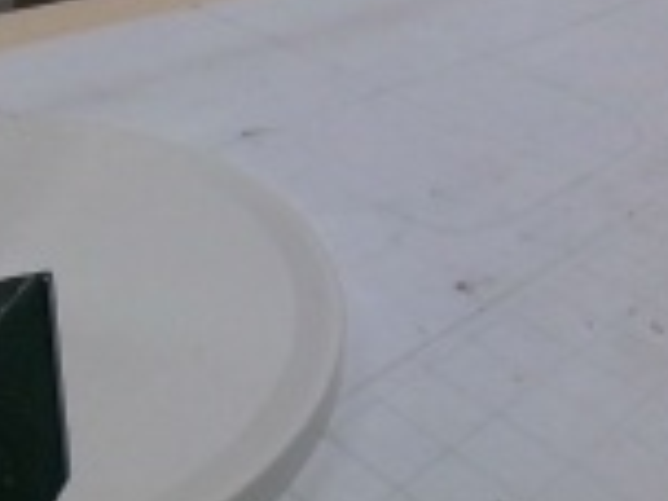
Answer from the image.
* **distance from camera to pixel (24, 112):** 37 centimeters
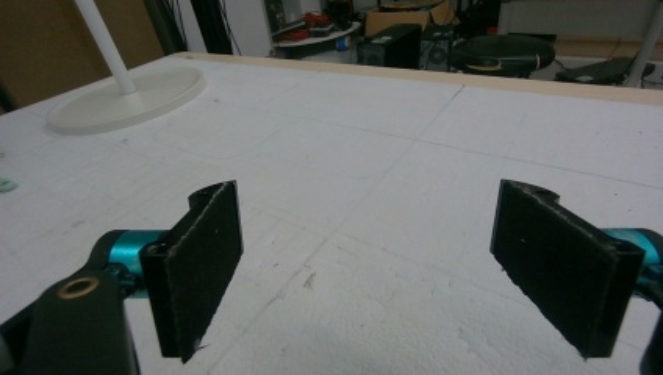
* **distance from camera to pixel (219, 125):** 37 centimeters
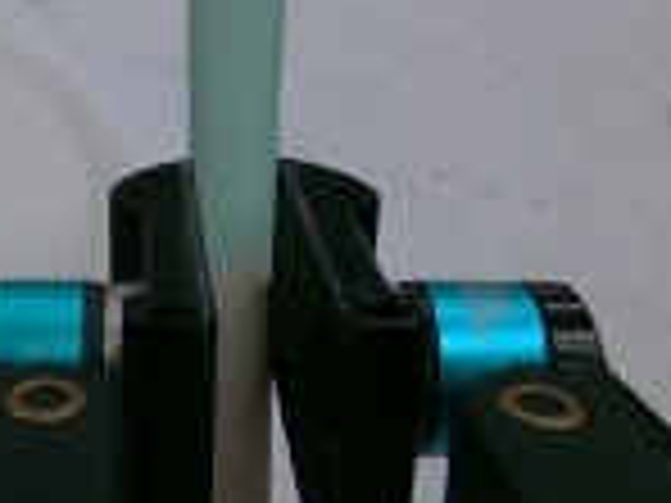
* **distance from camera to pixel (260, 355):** 10 centimeters
